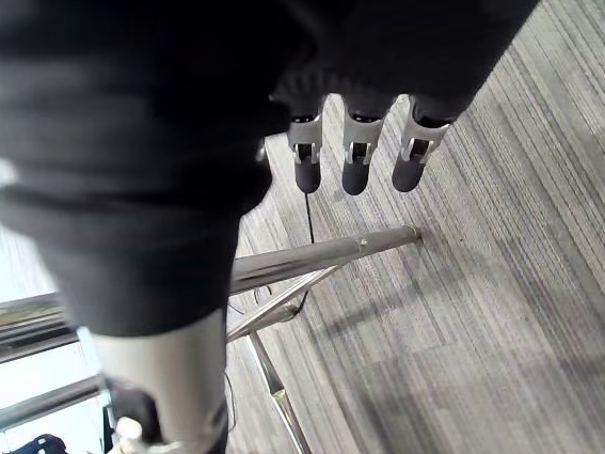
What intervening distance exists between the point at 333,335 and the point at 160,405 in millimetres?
730

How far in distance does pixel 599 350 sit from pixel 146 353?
64.5 centimetres

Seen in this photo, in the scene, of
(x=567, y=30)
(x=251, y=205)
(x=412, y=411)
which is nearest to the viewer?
(x=251, y=205)

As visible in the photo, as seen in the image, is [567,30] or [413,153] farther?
[567,30]

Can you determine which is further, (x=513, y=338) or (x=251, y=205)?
(x=513, y=338)

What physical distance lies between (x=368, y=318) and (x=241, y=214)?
2.240 feet

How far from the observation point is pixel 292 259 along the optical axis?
400mm

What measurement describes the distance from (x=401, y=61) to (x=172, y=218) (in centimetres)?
5.8

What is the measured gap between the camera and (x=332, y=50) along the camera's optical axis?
0.067 m

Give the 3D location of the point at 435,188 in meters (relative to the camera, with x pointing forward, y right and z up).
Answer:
(0.584, 0.240, 0.069)

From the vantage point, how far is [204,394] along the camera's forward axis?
7.6 cm

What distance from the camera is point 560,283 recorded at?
0.488m

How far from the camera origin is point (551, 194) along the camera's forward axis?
486 millimetres

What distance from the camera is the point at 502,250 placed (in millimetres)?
531

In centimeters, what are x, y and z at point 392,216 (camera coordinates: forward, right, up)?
(64.0, 17.8, 2.1)

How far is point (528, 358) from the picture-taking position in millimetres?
521

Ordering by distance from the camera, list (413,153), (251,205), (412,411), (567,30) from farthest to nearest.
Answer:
(412,411) → (567,30) → (413,153) → (251,205)

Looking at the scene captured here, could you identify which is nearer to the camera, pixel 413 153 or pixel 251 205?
pixel 251 205

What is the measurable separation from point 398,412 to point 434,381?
4.82 inches

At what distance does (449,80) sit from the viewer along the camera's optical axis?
0.262 ft

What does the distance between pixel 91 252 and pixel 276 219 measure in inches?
30.70

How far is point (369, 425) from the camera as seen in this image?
0.720 meters

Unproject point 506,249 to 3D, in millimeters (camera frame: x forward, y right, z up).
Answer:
(528, 336, -37)
